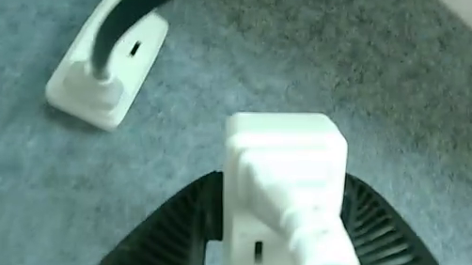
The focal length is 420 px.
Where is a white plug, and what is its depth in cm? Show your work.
Pixel: (269, 142)
Edges: (224, 215), (341, 201)
Size in the image = sqrt((341 - 224)^2 + (215 - 201)^2) = 118 px
Real size ≈ 3.0 cm
Distance from the camera = focal length * real size / size in the image = 420 * 3.0 / 118 = 10.7 cm
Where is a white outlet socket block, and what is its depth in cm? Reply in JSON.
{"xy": [102, 104], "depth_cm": 16.4}
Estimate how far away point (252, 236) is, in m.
0.11
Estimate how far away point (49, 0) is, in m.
0.18
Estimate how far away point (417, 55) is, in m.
0.27
